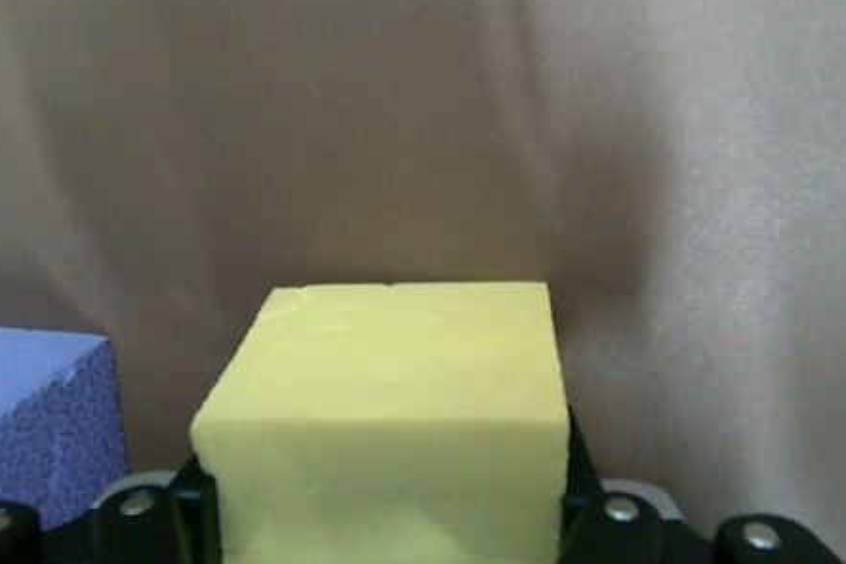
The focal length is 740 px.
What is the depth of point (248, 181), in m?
0.18
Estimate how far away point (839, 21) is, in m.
0.14
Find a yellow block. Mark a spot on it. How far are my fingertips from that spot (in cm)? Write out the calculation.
Where the fingertips would meet: at (403, 460), depth ~ 16.4 cm
Yellow block: at (378, 435), depth ~ 11.7 cm
Ahead = object depth - fingertip depth = 11.7 - 16.4 = -4.7 cm
Right of the fingertips ~ -0.1 cm
Down from the fingertips ~ -2.2 cm
Distance = sqrt(ahead**2 + right**2 + down**2) = sqrt((-4.7)**2 + (-0.1)**2 + (-2.2)**2) = 5.2 cm
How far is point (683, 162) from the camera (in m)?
0.16
